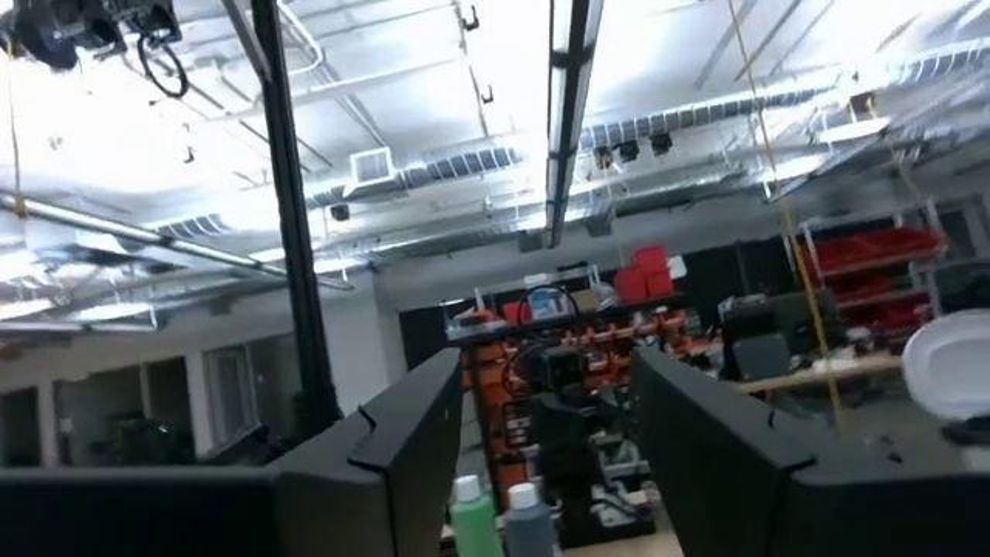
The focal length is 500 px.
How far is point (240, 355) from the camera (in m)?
4.773
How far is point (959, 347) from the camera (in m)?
1.802
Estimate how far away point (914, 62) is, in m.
3.588
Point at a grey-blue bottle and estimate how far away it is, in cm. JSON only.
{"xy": [531, 533], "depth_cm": 48.9}
